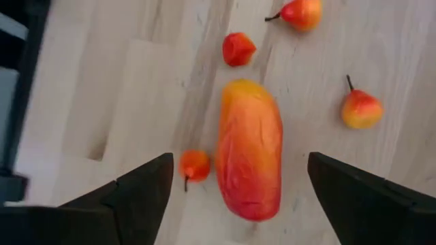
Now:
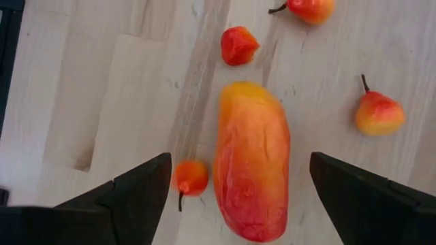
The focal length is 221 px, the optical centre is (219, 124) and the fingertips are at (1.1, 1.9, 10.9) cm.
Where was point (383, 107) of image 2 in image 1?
[365, 103]
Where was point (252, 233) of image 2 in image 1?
[249, 211]
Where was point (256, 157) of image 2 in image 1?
[253, 144]
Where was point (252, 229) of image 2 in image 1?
[249, 207]
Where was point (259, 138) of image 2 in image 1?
[255, 128]
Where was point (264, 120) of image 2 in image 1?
[260, 113]
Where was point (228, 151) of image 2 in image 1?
[228, 139]
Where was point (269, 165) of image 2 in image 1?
[264, 150]
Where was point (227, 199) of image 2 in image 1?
[227, 181]
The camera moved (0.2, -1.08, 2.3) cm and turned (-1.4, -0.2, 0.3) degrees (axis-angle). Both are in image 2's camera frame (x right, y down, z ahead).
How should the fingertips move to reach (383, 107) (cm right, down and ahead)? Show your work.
Match in image 1: (365, 103)
Lens distortion: small
Corrected for the turn = (365, 103) rotated by (1.4, 0.2, -0.3) degrees = (366, 97)
Disparity in x = 366 - 383 = -17 px
Pixels from centre = 366 - 219 = 147 px
Depth = (focal length × move right - pixels from centre × move ahead) / disparity = (221 × 0.2 - 147 × 2.3) / (-17) = (44.2 - 338.1) / (-17) = -293.9 / (-17) = 17.3 cm
Right of the camera ≈ 13.0 cm
Down from the camera ≈ -1.4 cm
From the fingertips = (right, down, depth) - fingertips = (13.0, -1.4, 17.3) - (1.1, 1.9, 10.9) = (11.9, -3.3, 6.4) cm
Between the fingers? no
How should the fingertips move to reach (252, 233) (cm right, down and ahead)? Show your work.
Match in image 1: (249, 211)
Lens distortion: small
Corrected for the turn = (249, 211) rotated by (1.4, 0.2, -0.3) degrees = (250, 205)
Disparity in y = 205 - 233 = -28 px
Pixels from centre = 205 - 124 = 81 px
Depth = (focal length × move down - pixels from centre × move ahead) / disparity = (221 × (-1.08) - 81 × 2.3) / (-28) = (-238.68 - 186.3) / (-28) = -424.98 / (-28) = 15.2 cm
Right of the camera = (x - centre x) × depth / focal length = (252 - 219) × 15.2 / 221 = 2.3 cm
Down from the camera = (y - centre y) × depth / focal length = (233 - 124) × 15.2 / 221 = 7.5 cm
From the fingertips = (right, down, depth) - fingertips = (2.3, 7.5, 15.2) - (1.1, 1.9, 10.9) = (1.2, 5.6, 4.3) cm
Between the fingers? no
